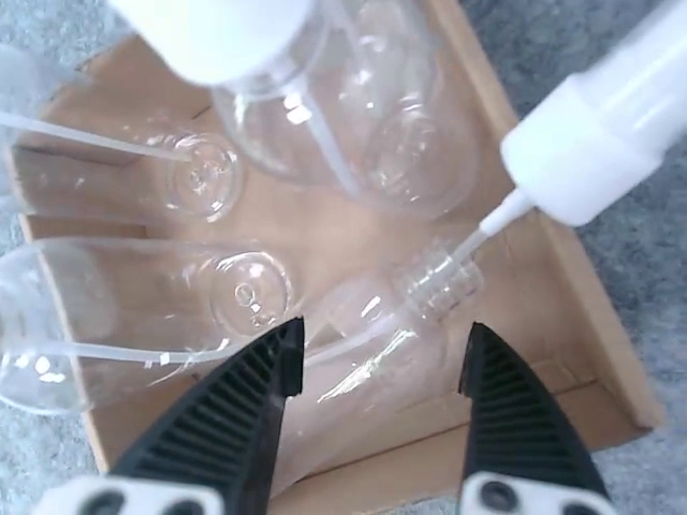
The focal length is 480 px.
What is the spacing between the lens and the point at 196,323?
8.06 inches

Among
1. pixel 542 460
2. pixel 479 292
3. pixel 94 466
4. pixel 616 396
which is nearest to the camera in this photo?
pixel 542 460

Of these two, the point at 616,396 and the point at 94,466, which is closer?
the point at 616,396

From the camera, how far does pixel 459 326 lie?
0.542ft

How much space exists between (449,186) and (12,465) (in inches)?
10.63

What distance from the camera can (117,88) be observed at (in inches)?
6.97

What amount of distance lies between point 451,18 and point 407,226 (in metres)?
0.071

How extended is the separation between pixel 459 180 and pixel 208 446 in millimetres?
114

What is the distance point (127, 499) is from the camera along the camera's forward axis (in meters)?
0.072

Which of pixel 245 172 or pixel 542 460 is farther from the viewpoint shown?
pixel 245 172

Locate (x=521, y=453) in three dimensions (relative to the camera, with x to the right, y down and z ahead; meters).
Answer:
(0.029, 0.034, 0.085)

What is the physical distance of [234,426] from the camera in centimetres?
9.4

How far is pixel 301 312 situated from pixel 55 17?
21.0 cm

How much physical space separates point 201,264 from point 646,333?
16.5 cm

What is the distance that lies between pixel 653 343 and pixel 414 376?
0.240 feet

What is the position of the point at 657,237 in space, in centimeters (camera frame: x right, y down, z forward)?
(8.8, -0.6, 14.0)

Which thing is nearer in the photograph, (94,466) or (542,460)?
(542,460)

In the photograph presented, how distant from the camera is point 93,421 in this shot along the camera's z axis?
0.157 m

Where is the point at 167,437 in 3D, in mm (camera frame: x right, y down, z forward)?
(-33, 33, 88)

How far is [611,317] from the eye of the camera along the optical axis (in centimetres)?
10.0

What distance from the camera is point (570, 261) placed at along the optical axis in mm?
103

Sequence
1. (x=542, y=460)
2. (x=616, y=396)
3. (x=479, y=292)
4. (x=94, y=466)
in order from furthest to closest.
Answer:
(x=94, y=466) > (x=479, y=292) > (x=616, y=396) > (x=542, y=460)

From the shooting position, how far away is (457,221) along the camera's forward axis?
6.50 inches
